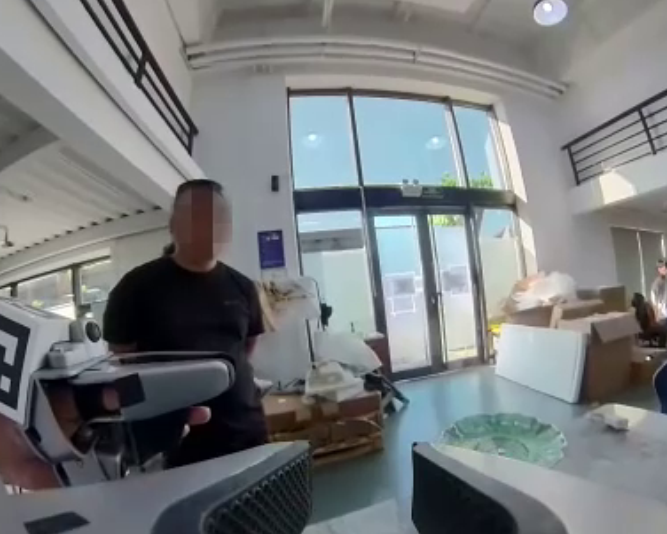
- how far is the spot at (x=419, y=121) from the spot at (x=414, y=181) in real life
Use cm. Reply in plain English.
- Taking depth into account, the spot at (x=414, y=181) and the spot at (x=419, y=121) are 103.0 cm apart.
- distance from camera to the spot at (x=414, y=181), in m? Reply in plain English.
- The spot at (x=414, y=181) lies at roughly 3.518 m from the camera.
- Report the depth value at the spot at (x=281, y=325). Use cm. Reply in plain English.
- From the viewpoint of this photo, the spot at (x=281, y=325) is 269.4 cm away.
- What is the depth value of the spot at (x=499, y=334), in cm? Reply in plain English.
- Seen from the camera, the spot at (x=499, y=334) lies at a depth of 307.5 cm.
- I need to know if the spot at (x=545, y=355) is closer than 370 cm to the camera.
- yes
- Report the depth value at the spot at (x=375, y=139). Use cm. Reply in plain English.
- In this image, the depth of the spot at (x=375, y=139) is roughly 357.3 cm.
